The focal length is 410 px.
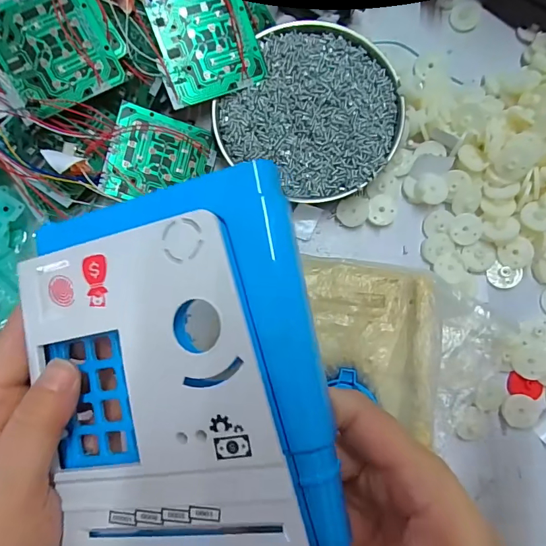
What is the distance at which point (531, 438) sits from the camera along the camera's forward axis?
0.931 ft

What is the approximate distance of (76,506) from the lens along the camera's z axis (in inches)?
7.04

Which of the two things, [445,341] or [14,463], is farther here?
[445,341]

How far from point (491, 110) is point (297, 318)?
0.243 meters

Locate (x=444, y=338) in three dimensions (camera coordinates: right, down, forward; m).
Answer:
(0.115, 0.044, 0.272)

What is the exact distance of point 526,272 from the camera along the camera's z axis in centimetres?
29.9

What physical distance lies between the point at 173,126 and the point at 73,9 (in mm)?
92

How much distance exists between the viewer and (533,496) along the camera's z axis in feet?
0.924

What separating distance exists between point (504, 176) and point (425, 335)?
13.1 cm

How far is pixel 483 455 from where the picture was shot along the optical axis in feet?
0.939

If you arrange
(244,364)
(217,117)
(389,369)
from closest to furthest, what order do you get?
1. (244,364)
2. (389,369)
3. (217,117)

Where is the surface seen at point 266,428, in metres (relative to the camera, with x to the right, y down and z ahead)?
(-0.003, 0.057, 0.150)

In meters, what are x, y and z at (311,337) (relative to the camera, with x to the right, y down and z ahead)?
(0.016, 0.027, 0.170)

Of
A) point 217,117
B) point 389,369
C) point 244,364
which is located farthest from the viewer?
point 217,117

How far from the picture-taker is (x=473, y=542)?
0.155m

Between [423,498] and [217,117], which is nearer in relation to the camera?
[423,498]

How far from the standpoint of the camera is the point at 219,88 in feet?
0.964

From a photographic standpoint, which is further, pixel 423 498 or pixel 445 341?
pixel 445 341

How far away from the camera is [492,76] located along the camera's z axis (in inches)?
12.46

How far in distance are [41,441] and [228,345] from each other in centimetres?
8.8

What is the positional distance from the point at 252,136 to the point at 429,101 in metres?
0.134

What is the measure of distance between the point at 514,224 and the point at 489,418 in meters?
0.139

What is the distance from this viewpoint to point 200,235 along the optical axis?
0.524ft
